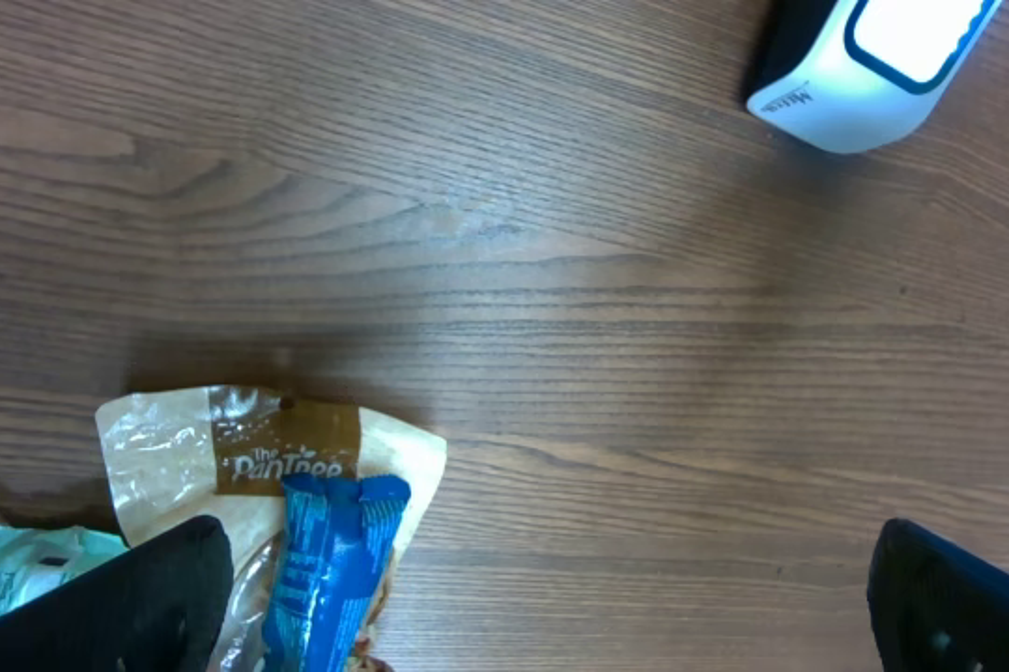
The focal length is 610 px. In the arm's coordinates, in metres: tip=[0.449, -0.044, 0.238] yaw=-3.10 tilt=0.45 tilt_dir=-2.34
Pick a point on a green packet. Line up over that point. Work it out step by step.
Green packet: pixel (21, 560)
Spot straight below the gripper: (387, 332)
Error right in the image ≈ -0.159 m
Error up in the image ≈ -0.090 m
Image right, in the arm's axes = (cos(yaw), sin(yaw)) = (cos(-3.10), sin(-3.10)) = (-0.999, -0.042)
Image up, in the arm's axes = (-sin(yaw), cos(yaw)) = (0.042, -0.999)
Move = error right · image right + error up · image up = -0.159 · (-0.999, -0.042) + (-0.090) · (0.042, -0.999) = (0.155, 0.097) m
Target = tip + move = (0.449, -0.044) + (0.155, 0.097) = (0.604, 0.053) m
Length of the move = √(0.155² + 0.097²) = 0.183 m
Lined up before the move (within 0.02 m)? 0.183 ≥ 0.02, so no
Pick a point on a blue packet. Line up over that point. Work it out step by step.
Blue packet: pixel (344, 512)
Spot straight below the gripper: (387, 332)
Error right in the image ≈ -0.026 m
Error up in the image ≈ -0.070 m
Image right, in the arm's axes = (cos(yaw), sin(yaw)) = (cos(-3.10), sin(-3.10)) = (-0.999, -0.042)
Image up, in the arm's axes = (-sin(yaw), cos(yaw)) = (0.042, -0.999)
Move = error right · image right + error up · image up = -0.026 · (-0.999, -0.042) + (-0.070) · (0.042, -0.999) = (0.023, 0.071) m
Target = tip + move = (0.449, -0.044) + (0.023, 0.071) = (0.472, 0.027) m
Length of the move = √(0.023² + 0.071²) = 0.075 m
Lined up before the move (within 0.02 m)? 0.075 ≥ 0.02, so no
